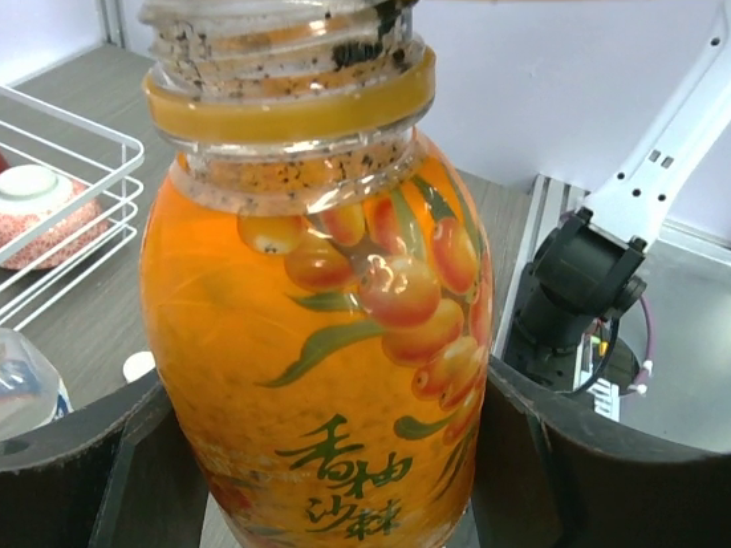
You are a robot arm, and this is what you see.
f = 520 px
Question: Estimate the camera's range to the spot at (378, 439). (Unit: centimeters)
Answer: 8.3

Question: Kindly provide the distance between the spot at (378, 439) and the spot at (466, 223). (Unit: centimeters)
Answer: 3.7

Question: Okay, the spot at (715, 149) versus the spot at (499, 488): which one's closer to the camera?
Answer: spot at (499, 488)

Question: How much farther away does the spot at (480, 147) sit than the spot at (466, 223) (centimeters)?
Answer: 68.2

Question: Could you estimate how far the spot at (380, 112) is from the camera (centimeters)?
Answer: 7.0

